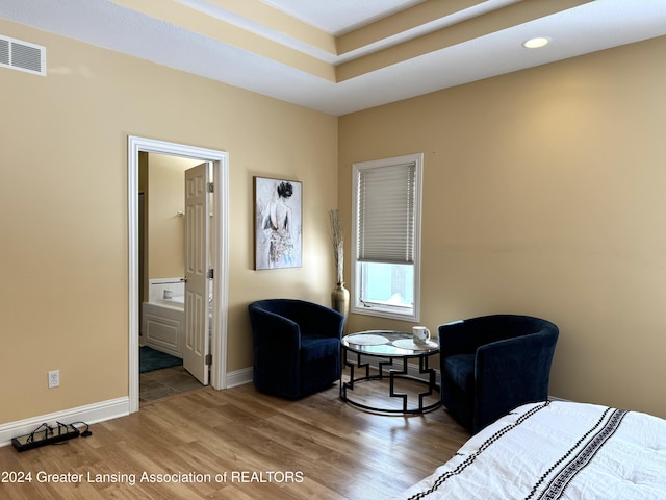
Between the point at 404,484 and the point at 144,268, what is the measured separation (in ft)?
15.5

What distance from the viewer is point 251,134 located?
13.9 ft

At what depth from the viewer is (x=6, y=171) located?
9.35ft

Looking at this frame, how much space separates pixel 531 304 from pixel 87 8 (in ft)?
12.4

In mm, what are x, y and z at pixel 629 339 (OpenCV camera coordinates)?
(2118, 637, 3135)

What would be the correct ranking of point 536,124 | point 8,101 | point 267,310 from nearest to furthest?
point 8,101, point 536,124, point 267,310

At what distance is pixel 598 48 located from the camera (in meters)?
3.22

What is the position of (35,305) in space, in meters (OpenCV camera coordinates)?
(-2.02, 0.38, 2.98)

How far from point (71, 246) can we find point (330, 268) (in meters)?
2.67

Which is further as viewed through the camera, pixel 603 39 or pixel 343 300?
pixel 343 300

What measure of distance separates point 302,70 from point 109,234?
204 cm

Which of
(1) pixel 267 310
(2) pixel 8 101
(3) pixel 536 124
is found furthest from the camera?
(1) pixel 267 310

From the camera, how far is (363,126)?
4.84 metres

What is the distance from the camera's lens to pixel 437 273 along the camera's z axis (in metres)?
4.21

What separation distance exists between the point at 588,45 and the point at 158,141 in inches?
131

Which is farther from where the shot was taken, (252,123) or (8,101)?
(252,123)

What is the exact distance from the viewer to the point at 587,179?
3324 mm

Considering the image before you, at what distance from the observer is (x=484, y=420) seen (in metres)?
2.95

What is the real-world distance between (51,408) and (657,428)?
351 cm

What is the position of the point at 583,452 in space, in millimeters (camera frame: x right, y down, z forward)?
(842, 681, 1475)

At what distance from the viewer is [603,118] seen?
3.25 metres

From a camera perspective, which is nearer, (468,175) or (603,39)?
(603,39)

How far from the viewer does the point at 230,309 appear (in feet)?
13.5
